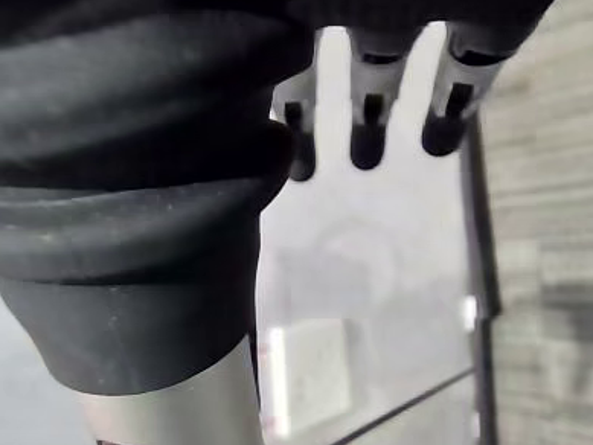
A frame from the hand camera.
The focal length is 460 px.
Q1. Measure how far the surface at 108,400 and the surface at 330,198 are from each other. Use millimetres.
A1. 366 mm

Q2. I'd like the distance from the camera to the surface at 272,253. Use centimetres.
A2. 37.5 cm

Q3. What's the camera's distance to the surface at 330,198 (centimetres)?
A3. 42.9 cm

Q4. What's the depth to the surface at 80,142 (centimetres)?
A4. 5.0 cm

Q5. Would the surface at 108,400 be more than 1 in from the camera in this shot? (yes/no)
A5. Yes

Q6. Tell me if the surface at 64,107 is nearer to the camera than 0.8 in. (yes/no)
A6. No

